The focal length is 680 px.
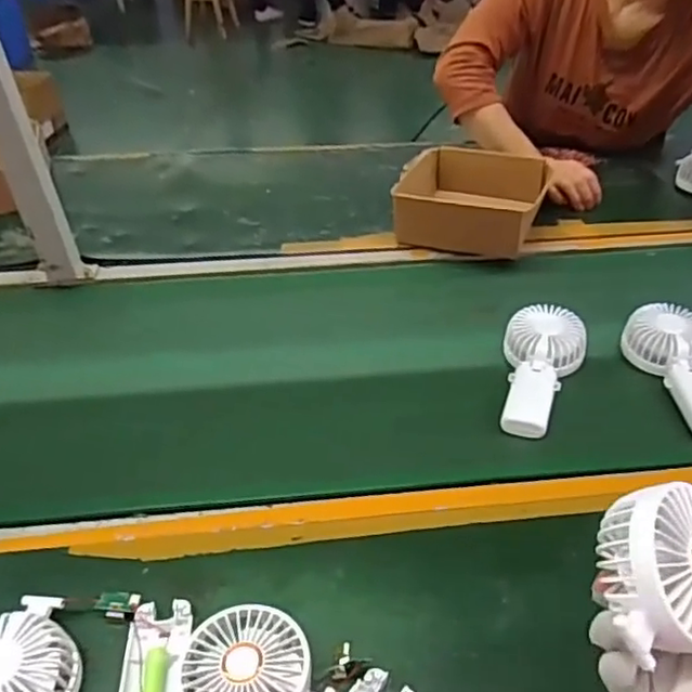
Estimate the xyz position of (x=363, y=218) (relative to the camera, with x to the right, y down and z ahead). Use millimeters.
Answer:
(28, -188, 1029)

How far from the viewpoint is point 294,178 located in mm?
1164

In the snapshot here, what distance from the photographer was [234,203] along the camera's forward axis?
1089 mm

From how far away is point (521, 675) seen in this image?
0.46 metres

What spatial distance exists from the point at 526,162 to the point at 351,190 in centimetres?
27.7

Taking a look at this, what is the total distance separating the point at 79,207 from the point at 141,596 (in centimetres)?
73.2

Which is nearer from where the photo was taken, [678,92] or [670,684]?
[670,684]

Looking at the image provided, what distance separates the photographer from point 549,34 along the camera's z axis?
1.11 metres

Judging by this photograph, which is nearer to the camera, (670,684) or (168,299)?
(670,684)

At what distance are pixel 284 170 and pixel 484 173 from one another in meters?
0.34

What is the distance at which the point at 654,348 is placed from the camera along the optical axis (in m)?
0.72

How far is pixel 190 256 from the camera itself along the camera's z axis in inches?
37.84

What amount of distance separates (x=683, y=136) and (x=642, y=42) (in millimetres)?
232

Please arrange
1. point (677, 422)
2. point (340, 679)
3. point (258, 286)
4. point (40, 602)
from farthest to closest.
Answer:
point (258, 286), point (677, 422), point (40, 602), point (340, 679)

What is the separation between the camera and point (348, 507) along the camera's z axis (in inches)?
23.76

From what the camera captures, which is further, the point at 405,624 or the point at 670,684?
the point at 405,624

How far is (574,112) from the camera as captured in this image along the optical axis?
116.7 cm

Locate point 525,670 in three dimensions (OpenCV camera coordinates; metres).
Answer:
(0.128, 0.231, 0.462)

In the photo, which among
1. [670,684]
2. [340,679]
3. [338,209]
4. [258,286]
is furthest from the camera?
[338,209]

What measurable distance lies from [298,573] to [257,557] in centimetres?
3.9

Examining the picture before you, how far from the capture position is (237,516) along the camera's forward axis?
0.60 m

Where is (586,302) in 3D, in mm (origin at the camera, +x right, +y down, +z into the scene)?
(300, -54, 837)

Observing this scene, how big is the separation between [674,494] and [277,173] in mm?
956
